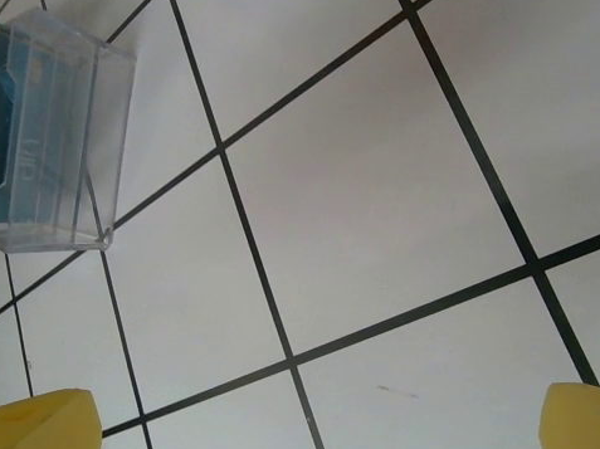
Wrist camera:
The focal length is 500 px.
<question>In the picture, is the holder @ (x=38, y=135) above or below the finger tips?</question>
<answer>In the picture, the holder @ (x=38, y=135) is above the finger tips.</answer>
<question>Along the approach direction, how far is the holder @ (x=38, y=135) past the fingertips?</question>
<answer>About 0.15 m along the axis.</answer>
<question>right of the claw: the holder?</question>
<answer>No</answer>
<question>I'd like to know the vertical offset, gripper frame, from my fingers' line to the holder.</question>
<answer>0.01 m up.</answer>
